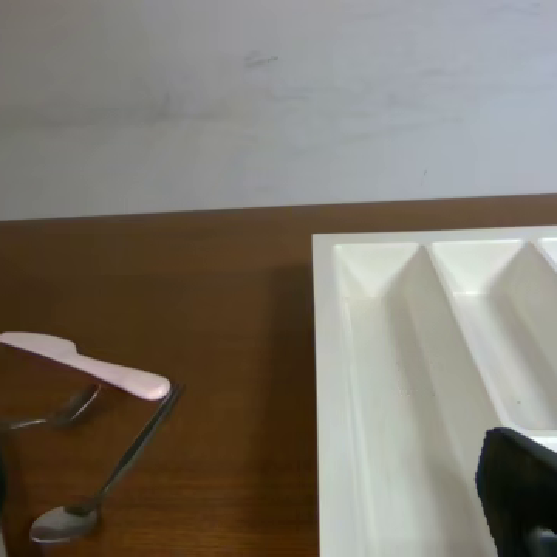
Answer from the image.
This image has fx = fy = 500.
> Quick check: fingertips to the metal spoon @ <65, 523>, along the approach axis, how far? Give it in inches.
4.4 inches
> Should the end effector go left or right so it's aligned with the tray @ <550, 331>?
Right
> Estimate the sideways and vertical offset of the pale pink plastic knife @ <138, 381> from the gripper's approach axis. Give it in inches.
Left by 3.0 inches and down by 6.1 inches
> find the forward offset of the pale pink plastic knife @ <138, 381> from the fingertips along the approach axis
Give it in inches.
8.8 inches
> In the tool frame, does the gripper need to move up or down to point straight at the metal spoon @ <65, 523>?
Down
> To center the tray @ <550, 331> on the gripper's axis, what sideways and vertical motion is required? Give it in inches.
Right by 8.5 inches and down by 4.5 inches
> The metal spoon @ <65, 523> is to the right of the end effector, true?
Nope
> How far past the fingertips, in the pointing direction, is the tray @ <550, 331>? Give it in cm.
22.9 centimetres
